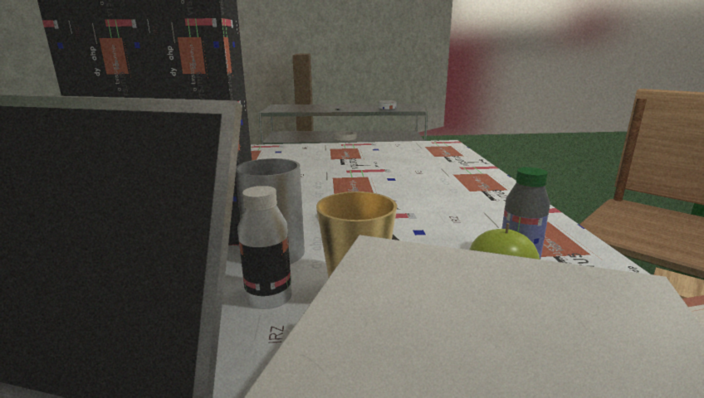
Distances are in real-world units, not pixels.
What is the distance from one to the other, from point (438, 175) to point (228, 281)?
0.483 metres

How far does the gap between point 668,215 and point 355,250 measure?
1.468 metres

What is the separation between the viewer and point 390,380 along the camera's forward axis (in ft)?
0.612

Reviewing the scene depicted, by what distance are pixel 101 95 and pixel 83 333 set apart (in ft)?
0.994

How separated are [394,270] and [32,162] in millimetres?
265

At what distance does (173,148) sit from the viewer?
0.864 ft

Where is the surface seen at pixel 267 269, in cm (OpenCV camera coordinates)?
(-7.8, 6.5, 38.0)

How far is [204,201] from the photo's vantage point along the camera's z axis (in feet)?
0.840

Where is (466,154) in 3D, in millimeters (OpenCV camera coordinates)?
(263, -102, 942)

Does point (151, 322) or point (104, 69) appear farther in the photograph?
point (104, 69)

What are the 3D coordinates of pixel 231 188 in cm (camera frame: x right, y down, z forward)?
(-7.6, -0.7, 25.8)

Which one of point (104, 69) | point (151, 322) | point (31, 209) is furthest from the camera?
point (104, 69)

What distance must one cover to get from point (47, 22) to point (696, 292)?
681mm

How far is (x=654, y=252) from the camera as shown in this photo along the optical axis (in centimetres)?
111.0

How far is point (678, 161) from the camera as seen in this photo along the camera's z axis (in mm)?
1329

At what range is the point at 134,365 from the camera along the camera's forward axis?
0.261 metres

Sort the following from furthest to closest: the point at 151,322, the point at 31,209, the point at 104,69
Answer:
the point at 104,69 > the point at 31,209 > the point at 151,322

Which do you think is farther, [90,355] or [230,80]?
[230,80]

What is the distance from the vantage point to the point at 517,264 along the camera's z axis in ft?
0.932

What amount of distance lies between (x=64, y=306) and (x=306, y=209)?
38.4 cm

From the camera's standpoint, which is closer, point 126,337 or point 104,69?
point 126,337

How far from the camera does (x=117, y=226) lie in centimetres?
27.0

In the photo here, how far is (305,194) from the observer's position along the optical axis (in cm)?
69.8
